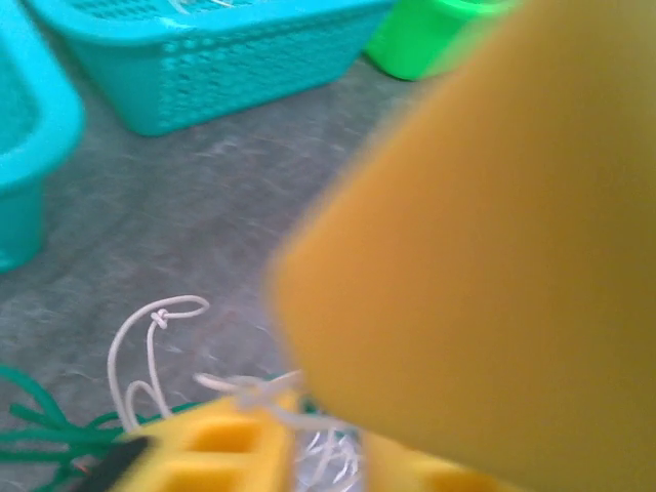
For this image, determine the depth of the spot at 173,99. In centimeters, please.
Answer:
I'd estimate 25.0 cm.
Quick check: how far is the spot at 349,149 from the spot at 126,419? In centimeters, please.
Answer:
Estimated: 24.4 cm.
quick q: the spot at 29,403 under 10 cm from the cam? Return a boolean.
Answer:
False
